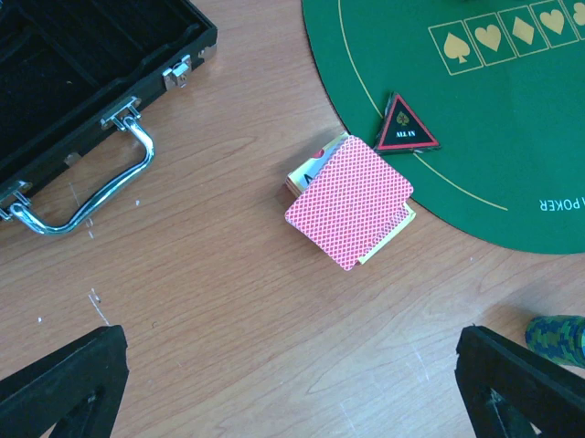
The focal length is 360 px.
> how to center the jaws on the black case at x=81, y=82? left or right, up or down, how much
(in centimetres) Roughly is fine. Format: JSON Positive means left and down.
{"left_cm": 16, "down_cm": -5}
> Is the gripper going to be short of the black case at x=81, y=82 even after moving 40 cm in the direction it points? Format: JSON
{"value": false}
